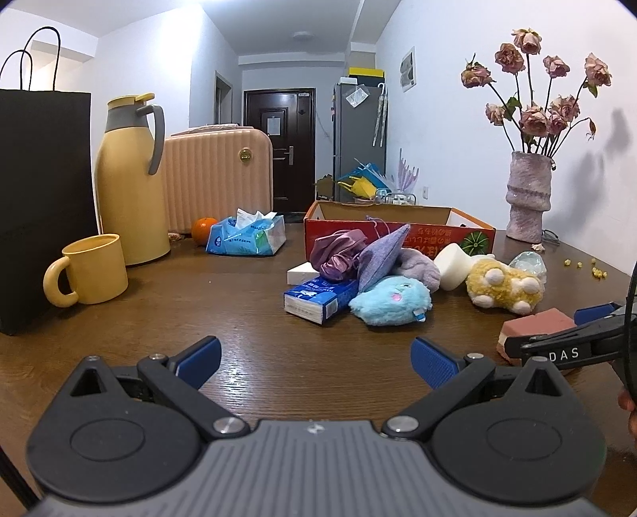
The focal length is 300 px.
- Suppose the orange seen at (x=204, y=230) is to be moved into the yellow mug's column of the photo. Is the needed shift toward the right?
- no
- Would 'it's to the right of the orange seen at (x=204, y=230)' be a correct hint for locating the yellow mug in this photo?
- no
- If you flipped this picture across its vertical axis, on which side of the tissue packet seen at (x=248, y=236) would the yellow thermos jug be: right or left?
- right
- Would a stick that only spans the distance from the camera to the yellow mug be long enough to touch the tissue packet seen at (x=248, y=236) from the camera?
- no
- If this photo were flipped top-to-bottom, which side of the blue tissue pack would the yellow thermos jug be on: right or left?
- left
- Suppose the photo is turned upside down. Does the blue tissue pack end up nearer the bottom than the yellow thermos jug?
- no
